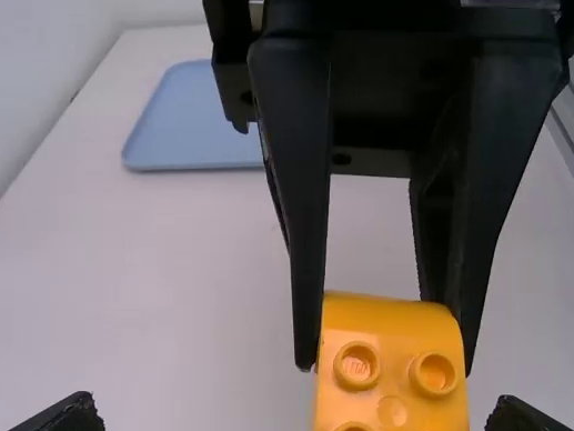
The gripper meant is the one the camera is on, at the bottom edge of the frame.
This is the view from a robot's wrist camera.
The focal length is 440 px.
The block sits 2.2 centimeters from the gripper's fingertips.
